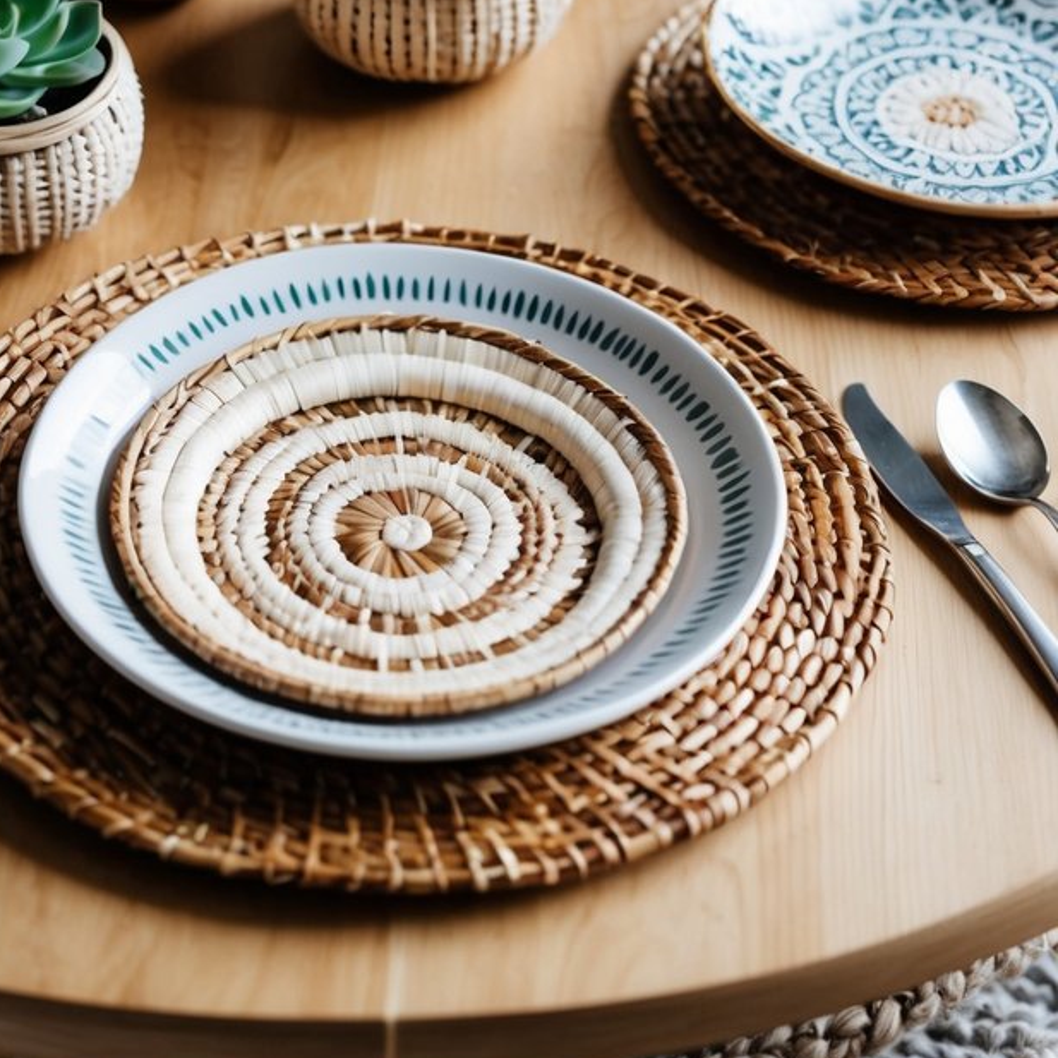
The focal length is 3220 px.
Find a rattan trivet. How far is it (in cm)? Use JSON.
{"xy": [342, 799], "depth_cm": 108.3}
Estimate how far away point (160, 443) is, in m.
1.193
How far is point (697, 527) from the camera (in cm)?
117.1
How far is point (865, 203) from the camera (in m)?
1.332
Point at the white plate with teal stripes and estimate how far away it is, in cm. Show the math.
Location: (419, 287)
Edges: (28, 465), (782, 492)
Size in pixels = √((782 - 28)² + (492 - 465)²) = 754 px
Actual size ≈ 27.9 cm
Distance = focal length × actual size / size in pixels = 3220 × 27.9 / 754 = 119.1 cm
